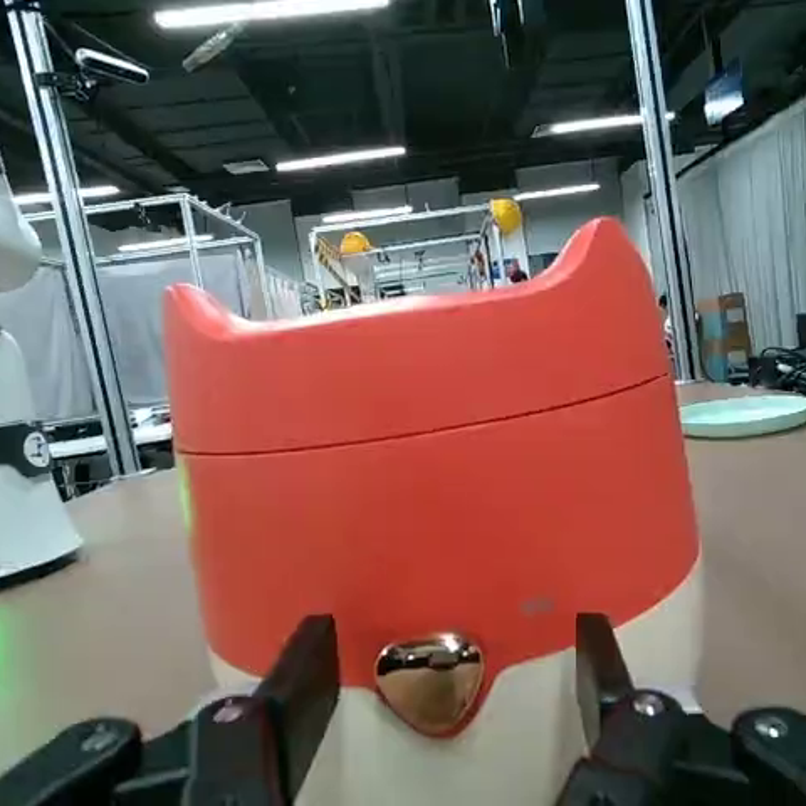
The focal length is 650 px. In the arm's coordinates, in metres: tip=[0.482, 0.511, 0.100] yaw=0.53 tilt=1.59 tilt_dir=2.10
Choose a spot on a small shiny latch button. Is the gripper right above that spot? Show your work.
Small shiny latch button: at (430, 679)
Where the gripper would land: (460, 633)
Offset right in the image ≈ -0.008 m
Offset up in the image ≈ -0.002 m
Image right, in the arm's axes = (cos(yaw), sin(yaw)) = (cos(0.53), sin(0.53)) = (0.863, 0.506)
Image up, in the arm's axes = (-sin(yaw), cos(yaw)) = (-0.506, 0.863)
Move = offset right × image right + offset up × image up = -0.008 × (0.863, 0.506) + (-0.002) × (-0.506, 0.863) = (-0.006, -0.006) m
Goal = tip + move = (0.482, 0.511) + (-0.006, -0.006) = (0.476, 0.505) m
Distance to move = √((-0.006)² + (-0.006)²) = 0.008 m
Lined up (within 0.02 m)? 0.008 < 0.02, so yes
